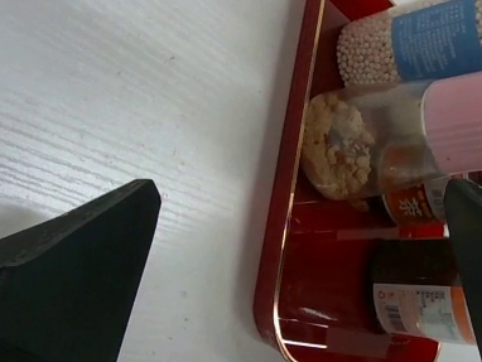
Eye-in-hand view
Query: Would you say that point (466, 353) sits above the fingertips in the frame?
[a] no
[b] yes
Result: [a] no
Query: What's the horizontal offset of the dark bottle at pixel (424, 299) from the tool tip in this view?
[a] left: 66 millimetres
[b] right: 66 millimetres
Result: [b] right: 66 millimetres
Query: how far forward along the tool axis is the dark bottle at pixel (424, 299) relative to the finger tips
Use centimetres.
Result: 2.1 centimetres
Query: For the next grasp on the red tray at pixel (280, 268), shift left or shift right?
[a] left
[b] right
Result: [a] left
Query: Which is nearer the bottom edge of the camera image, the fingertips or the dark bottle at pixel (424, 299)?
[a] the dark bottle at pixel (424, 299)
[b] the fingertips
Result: [a] the dark bottle at pixel (424, 299)
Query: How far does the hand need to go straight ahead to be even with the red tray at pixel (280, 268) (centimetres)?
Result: 1.3 centimetres
